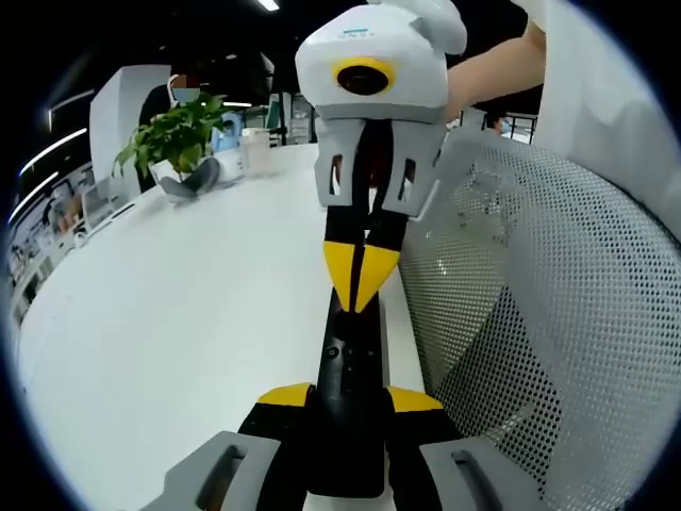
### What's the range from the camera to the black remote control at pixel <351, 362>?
4.6 inches

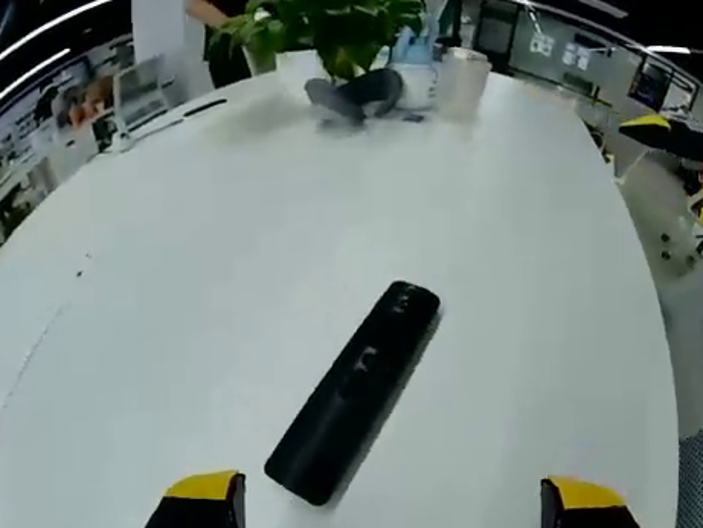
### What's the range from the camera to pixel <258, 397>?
6.9 inches

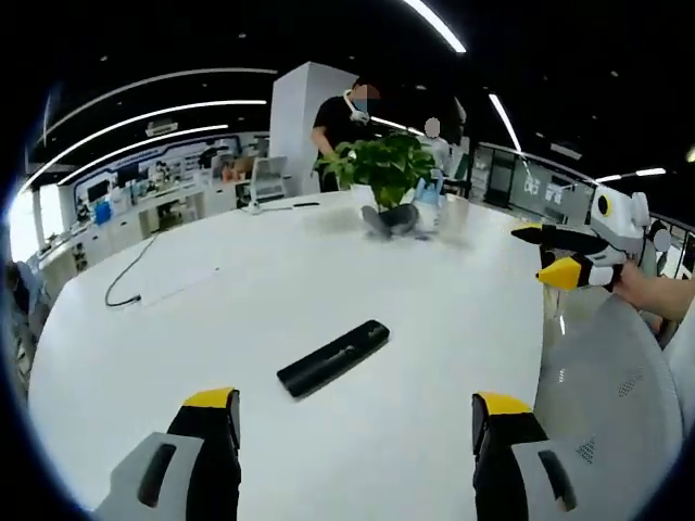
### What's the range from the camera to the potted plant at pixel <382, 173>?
24.1 inches

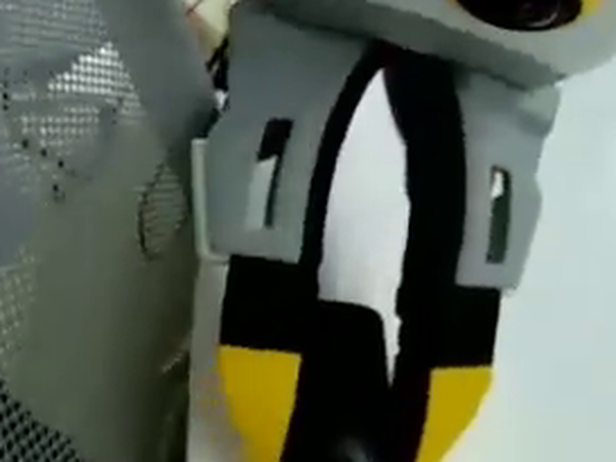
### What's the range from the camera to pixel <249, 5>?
4.0 inches

